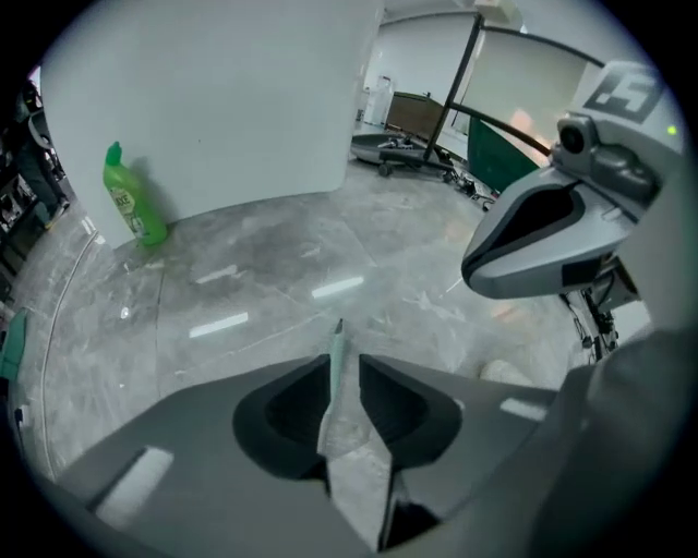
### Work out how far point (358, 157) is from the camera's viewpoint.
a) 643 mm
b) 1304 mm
a) 643 mm

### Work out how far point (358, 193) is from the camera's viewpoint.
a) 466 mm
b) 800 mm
a) 466 mm

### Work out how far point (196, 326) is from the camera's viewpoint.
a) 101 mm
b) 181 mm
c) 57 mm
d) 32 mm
b) 181 mm

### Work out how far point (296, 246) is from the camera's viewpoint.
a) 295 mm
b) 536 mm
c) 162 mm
a) 295 mm

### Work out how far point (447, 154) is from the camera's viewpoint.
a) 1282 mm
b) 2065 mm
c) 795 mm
c) 795 mm

